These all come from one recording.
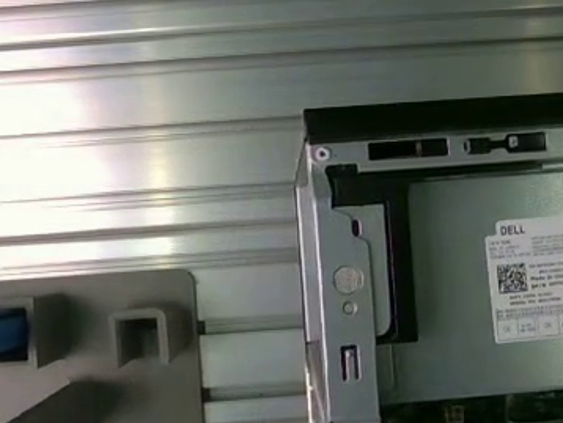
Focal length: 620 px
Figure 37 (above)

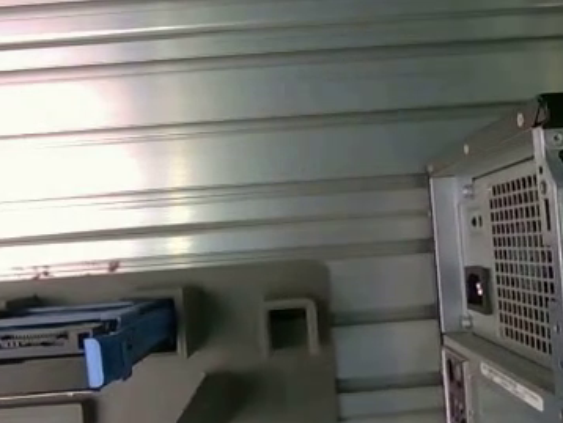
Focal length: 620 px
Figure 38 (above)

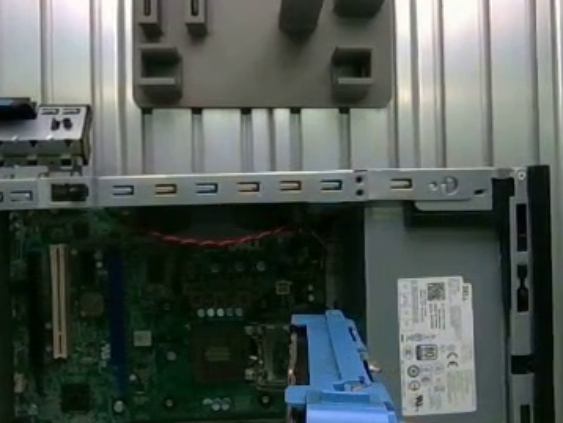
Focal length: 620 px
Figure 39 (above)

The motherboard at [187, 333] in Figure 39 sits 48 cm from the camera.
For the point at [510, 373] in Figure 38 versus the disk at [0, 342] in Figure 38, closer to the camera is the disk at [0, 342] in Figure 38.
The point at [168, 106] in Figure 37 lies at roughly 38 cm from the camera.
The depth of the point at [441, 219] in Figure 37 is 22 cm.
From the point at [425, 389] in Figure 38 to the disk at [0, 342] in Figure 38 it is 24 cm.
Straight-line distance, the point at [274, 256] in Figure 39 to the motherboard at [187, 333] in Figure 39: 9 cm.
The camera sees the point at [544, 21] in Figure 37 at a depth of 38 cm.
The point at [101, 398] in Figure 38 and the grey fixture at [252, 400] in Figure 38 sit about 9 cm from each other.
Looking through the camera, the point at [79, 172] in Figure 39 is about 38 cm away.
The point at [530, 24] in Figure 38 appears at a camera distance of 38 cm.
